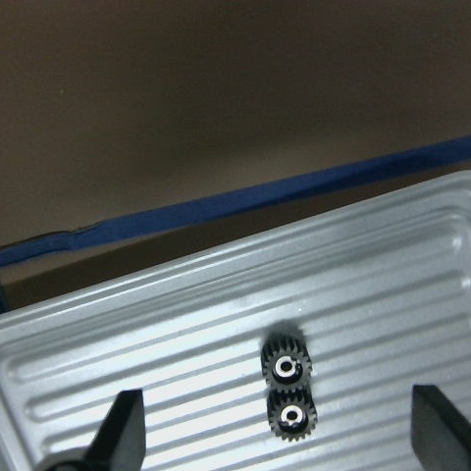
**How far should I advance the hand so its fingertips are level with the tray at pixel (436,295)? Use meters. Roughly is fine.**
0.05 m

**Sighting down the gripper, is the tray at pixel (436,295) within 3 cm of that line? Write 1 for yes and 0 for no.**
0

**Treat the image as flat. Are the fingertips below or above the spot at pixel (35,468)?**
above

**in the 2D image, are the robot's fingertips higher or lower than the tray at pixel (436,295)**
lower

